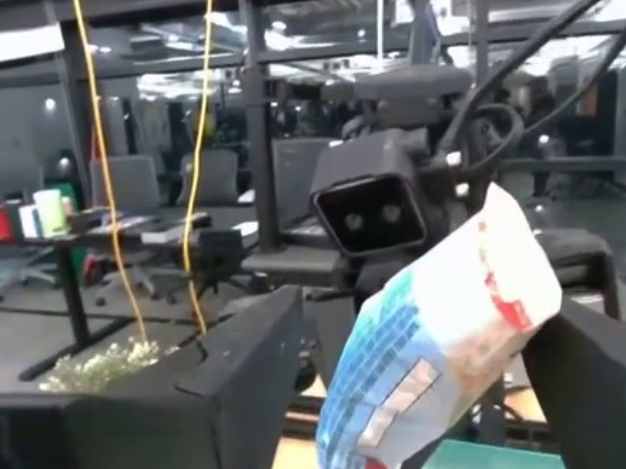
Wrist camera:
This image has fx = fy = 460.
Q1. Compare the depth of pixel (14, 345) and pixel (124, 23). Which is farther?
A1. pixel (124, 23)

Q2. Is pixel (211, 444) at less than 0.2 metres from the camera? Write 1 for yes and 0 for no.
A2. 1

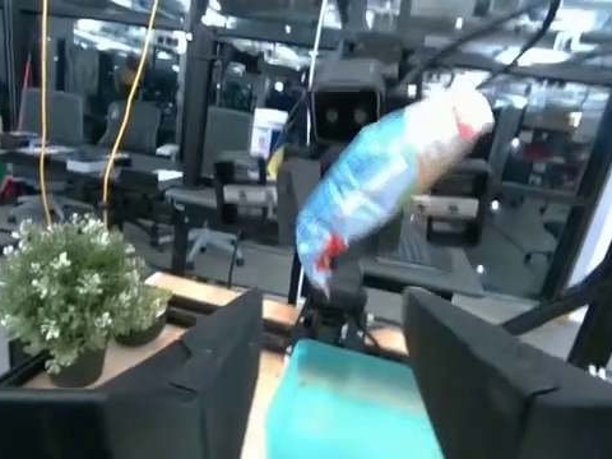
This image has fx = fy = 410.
Q3. Compare the depth of pixel (91, 172) and pixel (211, 408). Which is farther?
A3. pixel (91, 172)

Q4. Is pixel (325, 393) at less than 0.4 metres from the camera? Write 1 for yes and 0 for no.
A4. 0

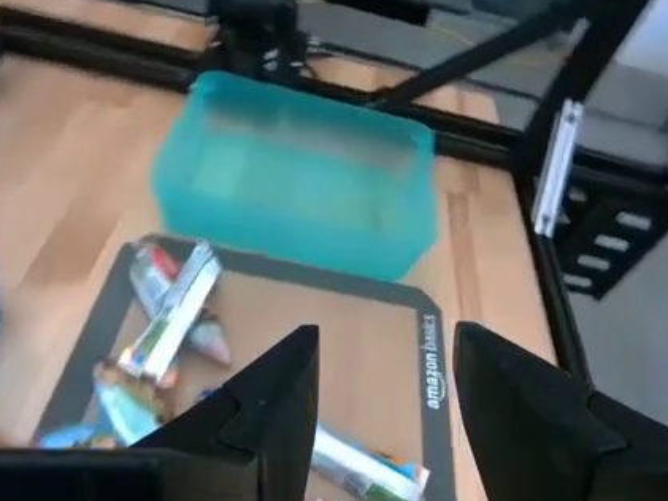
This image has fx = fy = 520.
Q5. Compare the depth of pixel (151, 438) and pixel (70, 270). Which is farther?
A5. pixel (70, 270)

Q6. Is pixel (213, 398) at less than 0.1 metres from the camera? Write 1 for yes and 0 for no.
A6. 1

